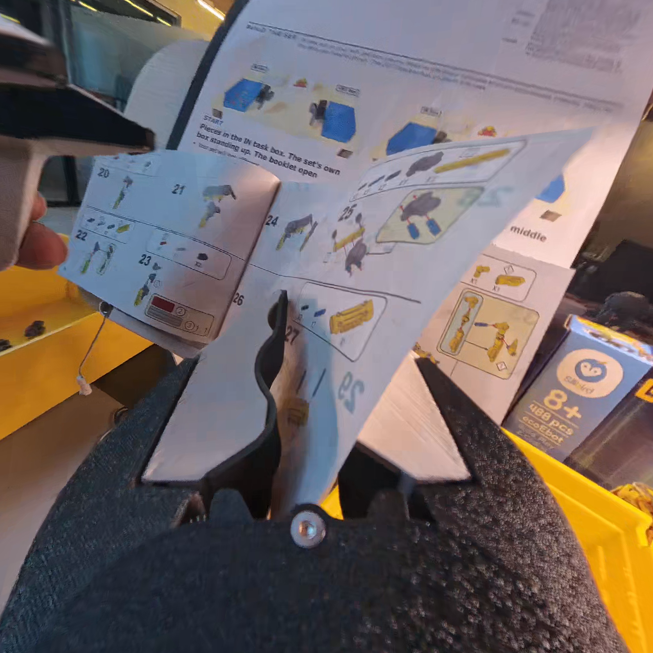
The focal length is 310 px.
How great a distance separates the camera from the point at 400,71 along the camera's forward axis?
21.5 centimetres

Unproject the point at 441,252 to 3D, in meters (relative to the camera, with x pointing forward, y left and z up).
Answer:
(0.077, -0.027, 0.018)

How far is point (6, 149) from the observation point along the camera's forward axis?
91mm

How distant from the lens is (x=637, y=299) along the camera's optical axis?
1.272m

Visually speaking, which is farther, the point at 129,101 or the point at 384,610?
the point at 129,101

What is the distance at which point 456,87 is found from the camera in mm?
208

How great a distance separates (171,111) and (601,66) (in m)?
0.295

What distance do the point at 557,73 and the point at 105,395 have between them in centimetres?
49.2

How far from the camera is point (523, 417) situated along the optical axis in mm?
344

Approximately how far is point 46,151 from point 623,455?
0.442 meters

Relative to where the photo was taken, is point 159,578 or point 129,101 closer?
point 159,578

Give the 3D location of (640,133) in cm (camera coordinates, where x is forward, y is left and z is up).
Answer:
(274.4, -257.3, 159.1)

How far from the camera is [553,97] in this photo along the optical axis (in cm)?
19.7

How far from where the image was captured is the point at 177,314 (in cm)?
21.9

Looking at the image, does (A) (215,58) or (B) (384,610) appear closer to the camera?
(B) (384,610)

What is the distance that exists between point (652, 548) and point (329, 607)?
0.365 m

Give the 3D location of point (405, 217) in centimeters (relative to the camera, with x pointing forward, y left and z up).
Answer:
(9.4, -2.2, 3.2)

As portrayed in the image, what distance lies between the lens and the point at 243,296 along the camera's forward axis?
8.66 inches

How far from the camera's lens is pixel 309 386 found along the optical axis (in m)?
0.099

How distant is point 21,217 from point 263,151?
16.7 centimetres

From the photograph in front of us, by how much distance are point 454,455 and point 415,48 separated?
0.862 feet
